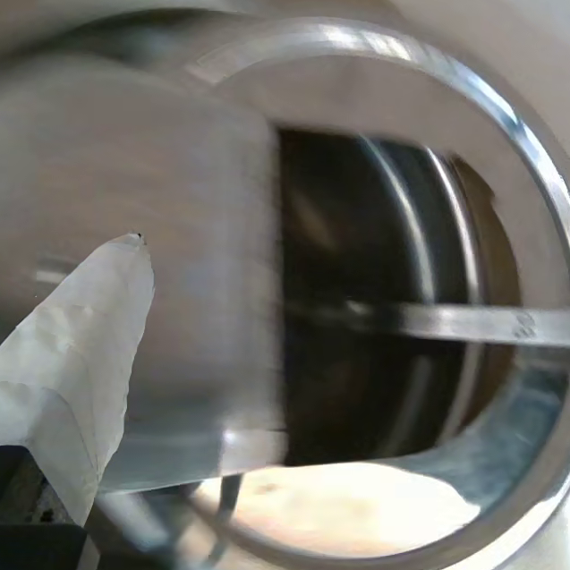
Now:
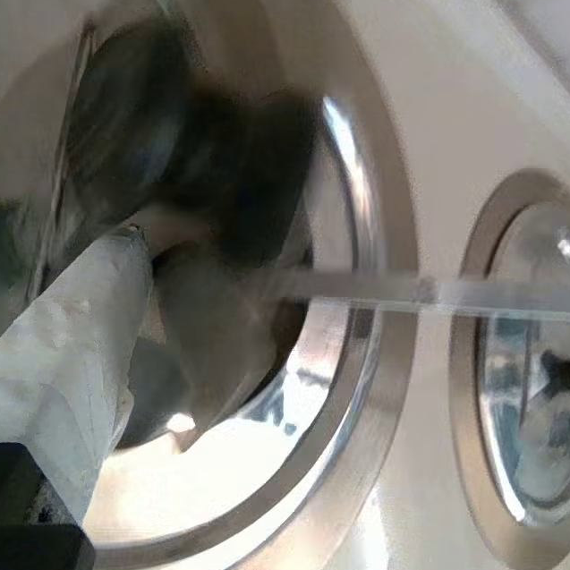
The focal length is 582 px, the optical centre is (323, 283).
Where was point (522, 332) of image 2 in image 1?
out of view
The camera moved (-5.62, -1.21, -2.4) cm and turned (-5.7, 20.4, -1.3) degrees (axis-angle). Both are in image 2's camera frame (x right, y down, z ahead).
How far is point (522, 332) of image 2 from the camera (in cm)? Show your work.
Match in image 1: out of view, so can't triangulate
Depth ~ 42.5 cm
